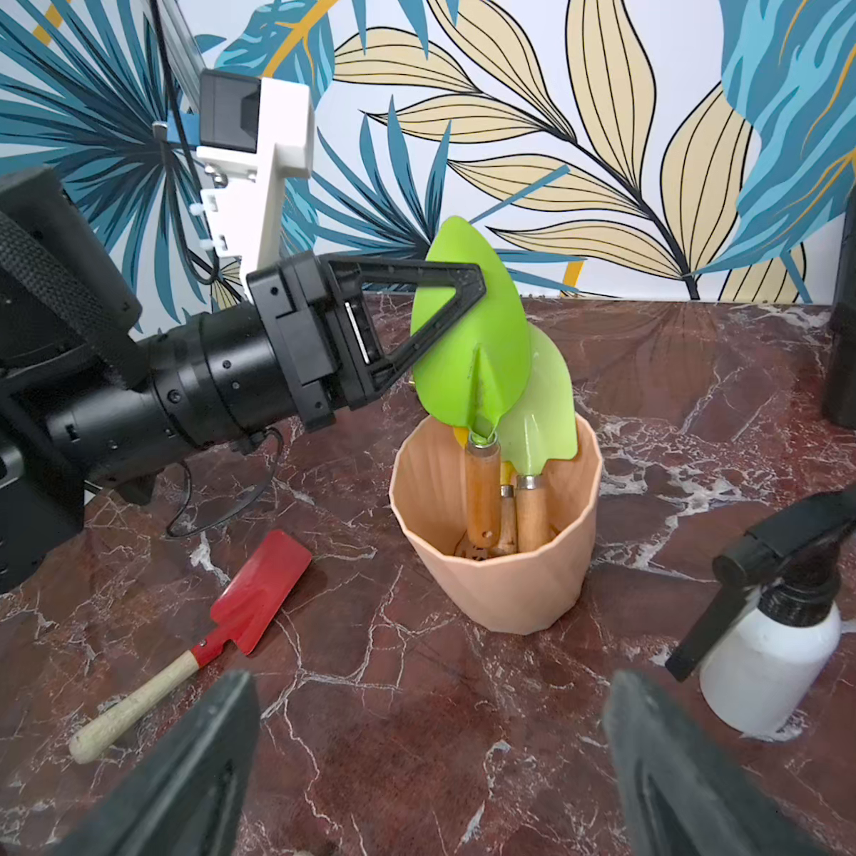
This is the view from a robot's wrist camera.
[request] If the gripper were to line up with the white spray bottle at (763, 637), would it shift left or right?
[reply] Right
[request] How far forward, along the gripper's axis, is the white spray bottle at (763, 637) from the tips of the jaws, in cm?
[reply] 9.7cm
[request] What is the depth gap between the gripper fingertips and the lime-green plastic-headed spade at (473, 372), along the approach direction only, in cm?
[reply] 18.5cm
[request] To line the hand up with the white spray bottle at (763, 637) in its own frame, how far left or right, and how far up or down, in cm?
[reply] Right 15.4cm and down 9.6cm
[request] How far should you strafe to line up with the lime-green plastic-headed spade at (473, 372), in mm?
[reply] Right 21mm
